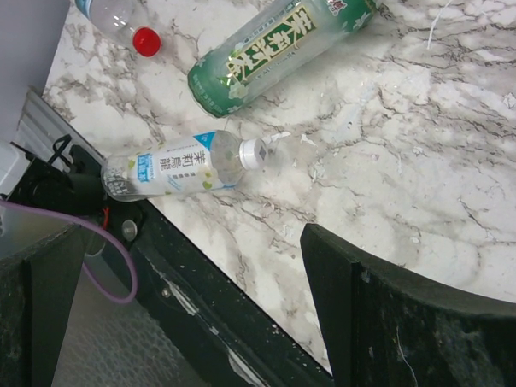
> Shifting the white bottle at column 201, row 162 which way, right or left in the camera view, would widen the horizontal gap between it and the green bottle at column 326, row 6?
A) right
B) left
B) left
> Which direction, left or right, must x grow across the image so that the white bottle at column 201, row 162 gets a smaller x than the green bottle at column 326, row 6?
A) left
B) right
B) right
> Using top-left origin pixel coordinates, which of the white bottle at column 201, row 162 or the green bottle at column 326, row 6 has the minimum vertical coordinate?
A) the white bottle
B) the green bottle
B) the green bottle
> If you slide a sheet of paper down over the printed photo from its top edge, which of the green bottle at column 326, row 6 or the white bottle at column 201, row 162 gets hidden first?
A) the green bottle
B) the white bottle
A) the green bottle
